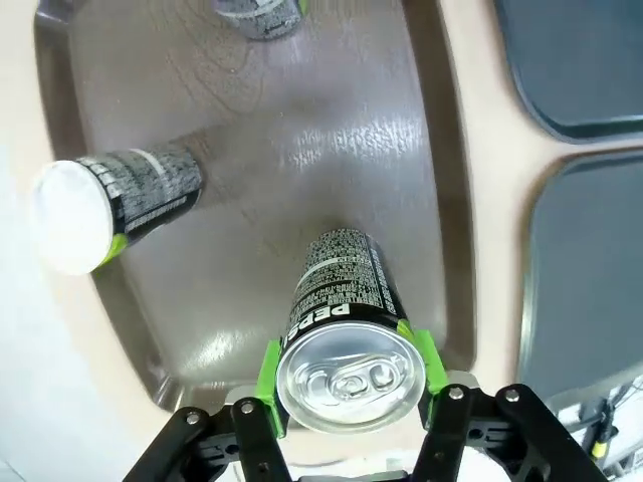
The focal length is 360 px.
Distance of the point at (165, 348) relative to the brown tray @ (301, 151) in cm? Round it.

21 cm.

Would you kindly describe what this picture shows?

A gripper with green-tipped fingers holds a Pepsi can over a large brownish tray, with two more cans nearby and dark trays to the right.

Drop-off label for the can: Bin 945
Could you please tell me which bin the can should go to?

Bin 945

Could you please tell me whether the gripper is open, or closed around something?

Closed around something

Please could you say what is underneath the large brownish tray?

A beige surface

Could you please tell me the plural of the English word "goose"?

Geese

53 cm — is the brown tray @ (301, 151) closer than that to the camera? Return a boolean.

True

